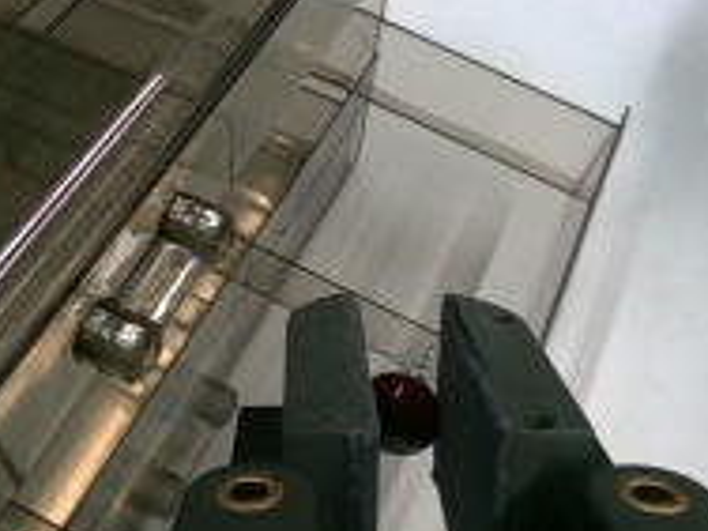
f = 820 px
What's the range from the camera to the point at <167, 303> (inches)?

About 5.3 inches

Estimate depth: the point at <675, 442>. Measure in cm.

About 23.1 centimeters

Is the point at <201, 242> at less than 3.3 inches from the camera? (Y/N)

N

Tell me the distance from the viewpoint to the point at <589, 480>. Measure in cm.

About 7.4 centimeters

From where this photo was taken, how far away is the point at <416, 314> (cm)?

About 24.5 centimeters

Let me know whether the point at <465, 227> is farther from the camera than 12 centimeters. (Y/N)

Y

